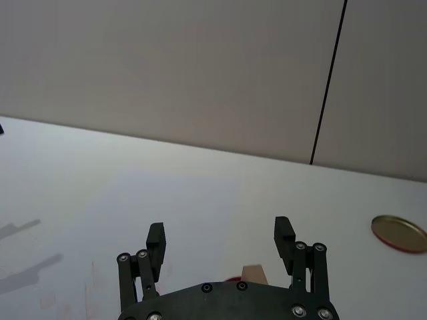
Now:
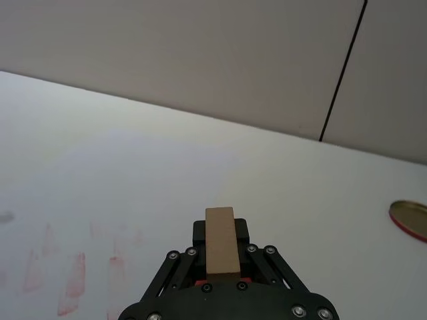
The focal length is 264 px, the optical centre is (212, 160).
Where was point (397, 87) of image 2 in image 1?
[371, 116]
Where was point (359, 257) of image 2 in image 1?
[346, 268]
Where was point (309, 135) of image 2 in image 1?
[301, 159]
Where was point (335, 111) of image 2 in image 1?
[320, 138]
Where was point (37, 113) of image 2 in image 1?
[61, 159]
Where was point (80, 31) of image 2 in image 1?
[92, 82]
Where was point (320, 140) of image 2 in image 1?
[311, 163]
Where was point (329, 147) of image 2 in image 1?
[318, 169]
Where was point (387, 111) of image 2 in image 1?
[365, 136]
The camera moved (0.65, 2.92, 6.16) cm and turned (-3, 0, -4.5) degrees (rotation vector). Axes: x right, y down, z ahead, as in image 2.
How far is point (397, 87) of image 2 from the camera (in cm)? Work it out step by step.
Same point in image 1: (371, 116)
Lens distortion: small
Without the rotation = (371, 116) rotated by (3, 0, 4.5) degrees = (376, 114)
Parallax in y = 114 - 87 = 27 px
Pixels from centre = 114 - 160 = -46 px
Depth = (focal length · move down - pixels from centre · move ahead) / parallax = (264 · 2.92 - (-46) · 6.16) / 27 = (770.88 - (-283.36)) / 27 = 1054.24 / 27 = 39.0 cm
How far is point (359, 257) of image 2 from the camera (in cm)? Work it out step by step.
Same point in image 1: (346, 268)
Lens distortion: small
Without the rotation = (346, 268) rotated by (3, 0, 4.5) degrees = (335, 262)
Parallax in x = 335 - 359 = -24 px
Pixels from centre = 335 - 212 = 123 px
Depth = (focal length · move right - pixels from centre · move ahead) / parallax = (264 · 0.65 - 123 · 6.16) / (-24) = (171.6 - 757.68) / (-24) = -586.08 / (-24) = 24.4 cm
